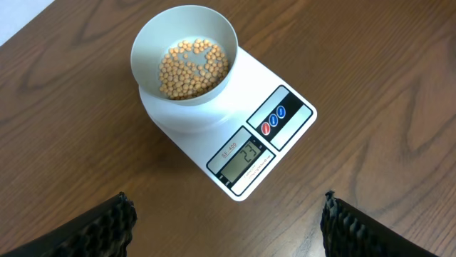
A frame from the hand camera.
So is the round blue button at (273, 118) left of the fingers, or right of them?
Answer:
right
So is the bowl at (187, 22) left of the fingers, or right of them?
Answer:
left
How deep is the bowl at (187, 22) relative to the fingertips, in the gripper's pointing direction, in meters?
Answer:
0.235 m
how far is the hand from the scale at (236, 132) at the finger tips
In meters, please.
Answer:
0.194 m
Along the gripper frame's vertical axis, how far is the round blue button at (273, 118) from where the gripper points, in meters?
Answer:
down 0.044 m
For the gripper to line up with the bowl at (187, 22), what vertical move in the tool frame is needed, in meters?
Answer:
up 0.064 m
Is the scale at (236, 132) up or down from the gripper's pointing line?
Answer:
down
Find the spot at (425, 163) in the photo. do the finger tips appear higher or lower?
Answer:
lower
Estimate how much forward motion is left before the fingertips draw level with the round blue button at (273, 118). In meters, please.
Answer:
0.195 m
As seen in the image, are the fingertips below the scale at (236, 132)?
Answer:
yes
